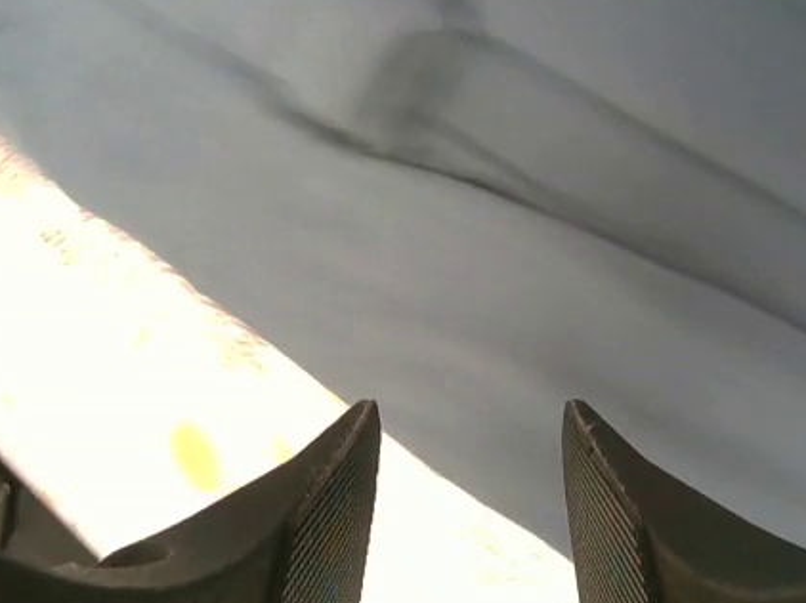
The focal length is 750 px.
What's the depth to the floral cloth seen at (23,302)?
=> Close to 38.4 cm.
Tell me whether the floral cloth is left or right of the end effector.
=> For the floral cloth, it's left.
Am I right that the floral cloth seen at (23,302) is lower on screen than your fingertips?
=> No.
